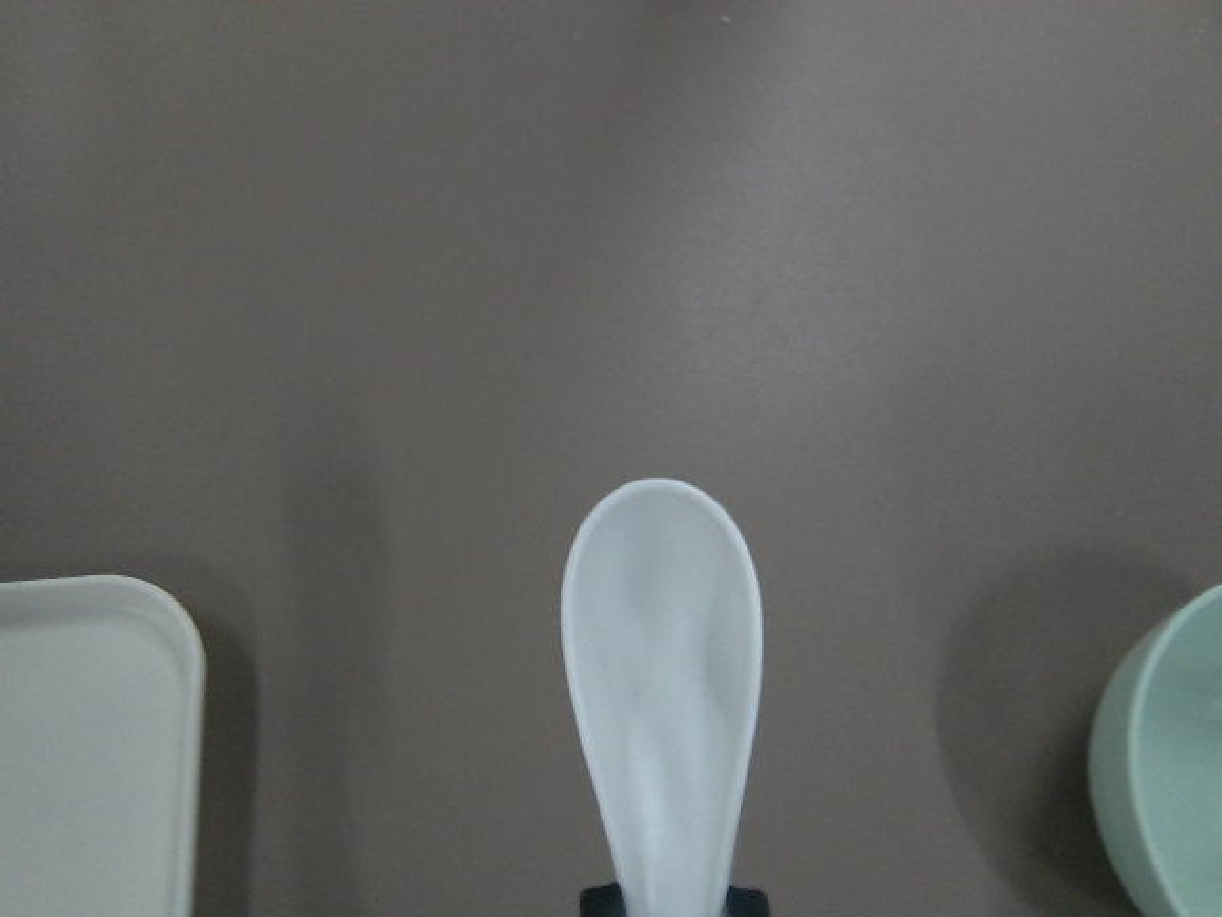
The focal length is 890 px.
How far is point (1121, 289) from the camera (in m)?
0.382
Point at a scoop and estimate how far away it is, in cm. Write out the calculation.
Position in the image: (659, 600)
Edge pixels: (571, 698), (757, 698)
Span in pixels = 757 - 571 = 186 px
True span ≈ 3.9 cm
Distance = focal length · true span / span in pixels = 890 · 3.9 / 186 = 18.7 cm
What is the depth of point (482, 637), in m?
0.302
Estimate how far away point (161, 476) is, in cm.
31.0
